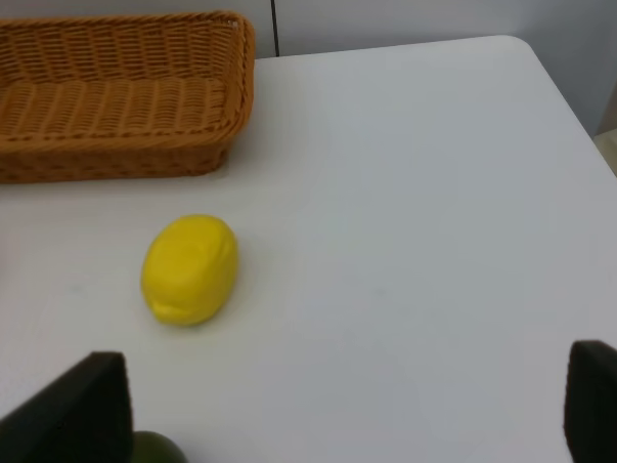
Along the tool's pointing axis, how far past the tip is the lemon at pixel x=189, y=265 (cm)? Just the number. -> 26.6
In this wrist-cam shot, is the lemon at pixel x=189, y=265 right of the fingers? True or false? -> false
